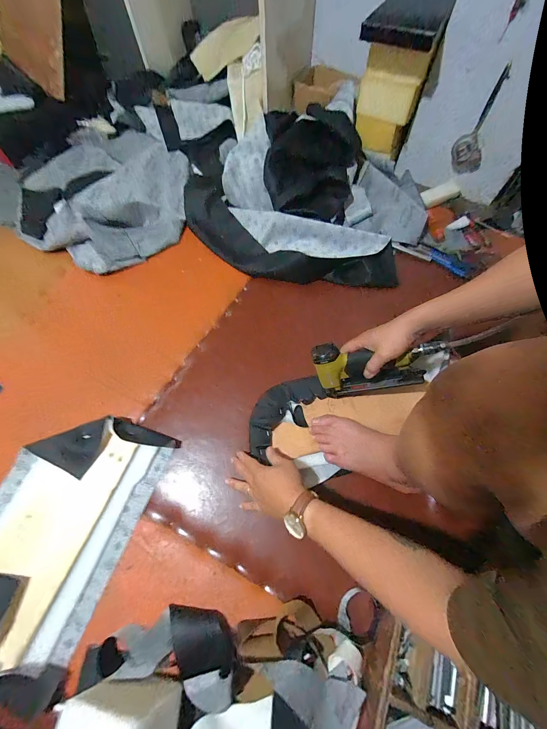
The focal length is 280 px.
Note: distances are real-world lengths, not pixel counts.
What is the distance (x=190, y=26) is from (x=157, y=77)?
1.015ft

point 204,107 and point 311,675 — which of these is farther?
point 204,107

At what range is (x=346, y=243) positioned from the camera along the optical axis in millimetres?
799

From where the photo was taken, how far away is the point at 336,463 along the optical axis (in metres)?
0.554

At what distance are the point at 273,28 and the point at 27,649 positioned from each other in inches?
66.22

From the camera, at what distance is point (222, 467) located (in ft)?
1.918

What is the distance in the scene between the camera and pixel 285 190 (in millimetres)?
857

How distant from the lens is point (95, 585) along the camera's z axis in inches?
19.43

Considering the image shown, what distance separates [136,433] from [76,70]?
1452mm

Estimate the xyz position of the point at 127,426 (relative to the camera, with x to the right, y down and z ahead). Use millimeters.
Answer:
(-309, 131, 590)

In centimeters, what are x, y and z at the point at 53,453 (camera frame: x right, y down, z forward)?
(-44.3, 18.0, 56.4)

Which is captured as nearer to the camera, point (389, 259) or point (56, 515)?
point (56, 515)

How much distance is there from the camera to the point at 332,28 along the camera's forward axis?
1.101 meters

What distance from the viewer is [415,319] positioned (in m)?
0.460

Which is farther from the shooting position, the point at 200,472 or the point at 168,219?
the point at 168,219

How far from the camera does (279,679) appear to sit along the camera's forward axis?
0.402 metres

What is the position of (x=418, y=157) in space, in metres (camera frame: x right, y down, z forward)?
(0.475, -0.676, 0.915)

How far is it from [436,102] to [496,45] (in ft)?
0.479

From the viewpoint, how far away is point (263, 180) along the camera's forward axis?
84.3cm

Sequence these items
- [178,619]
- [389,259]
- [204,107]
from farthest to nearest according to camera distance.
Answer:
[204,107], [389,259], [178,619]

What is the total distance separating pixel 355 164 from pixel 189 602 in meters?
1.171

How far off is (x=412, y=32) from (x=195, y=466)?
114.5 centimetres

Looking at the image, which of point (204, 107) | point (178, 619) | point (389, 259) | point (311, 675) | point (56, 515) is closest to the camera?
point (311, 675)
